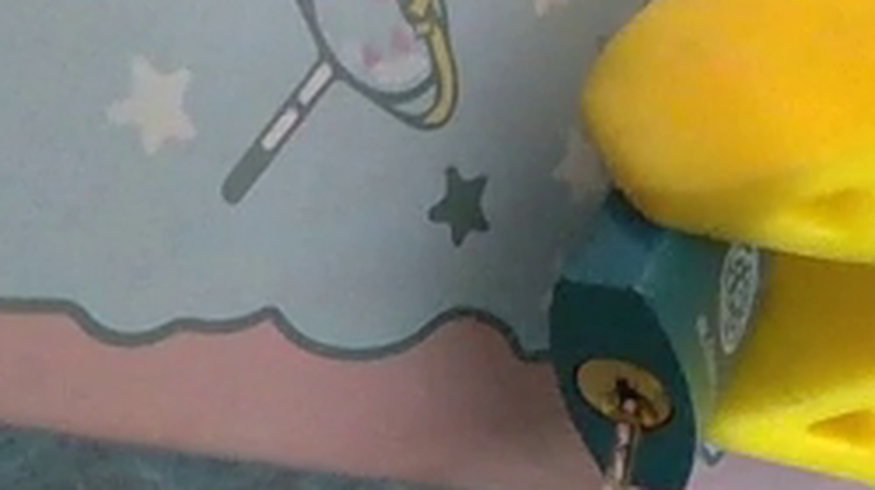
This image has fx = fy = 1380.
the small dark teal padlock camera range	98mm
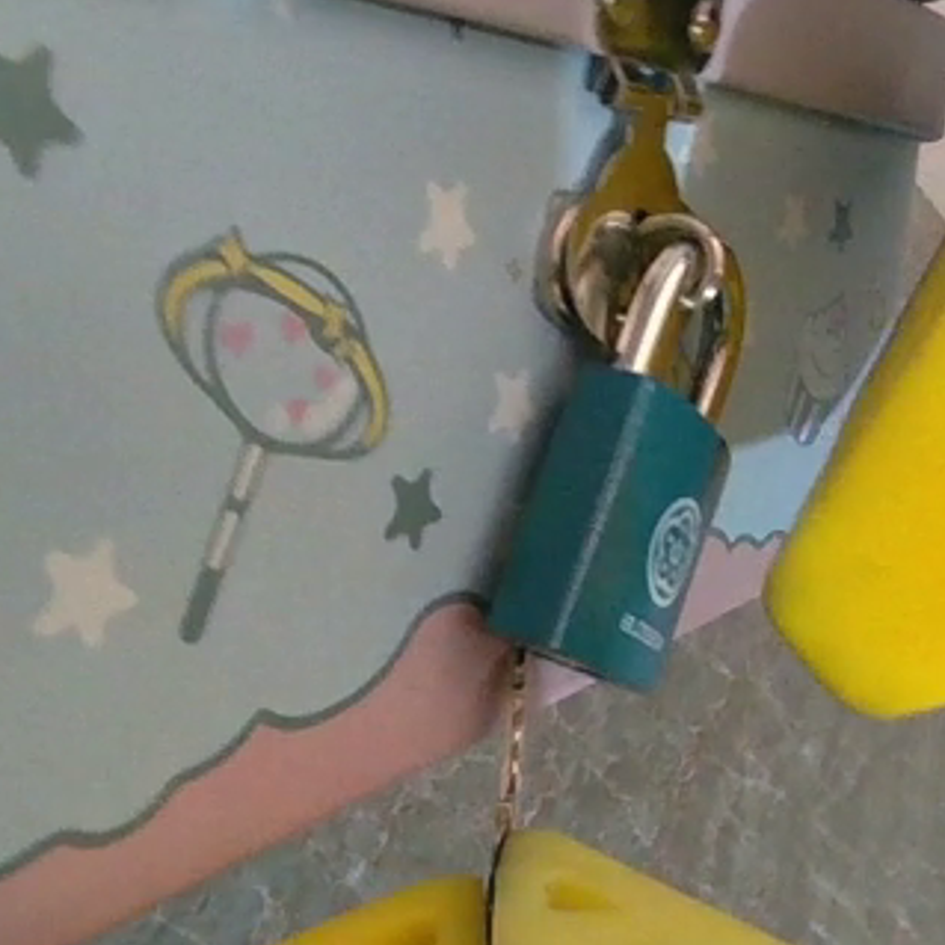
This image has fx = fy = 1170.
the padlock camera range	94mm
